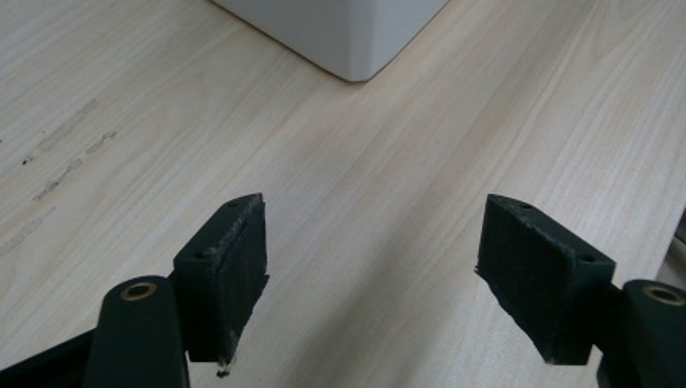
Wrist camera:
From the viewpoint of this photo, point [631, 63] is 20 cm away.
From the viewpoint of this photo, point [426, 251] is 17 cm away.
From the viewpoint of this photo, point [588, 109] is 19 cm away.
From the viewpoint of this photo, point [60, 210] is 18 cm away.
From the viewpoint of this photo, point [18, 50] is 22 cm away.
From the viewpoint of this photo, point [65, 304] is 16 cm away.
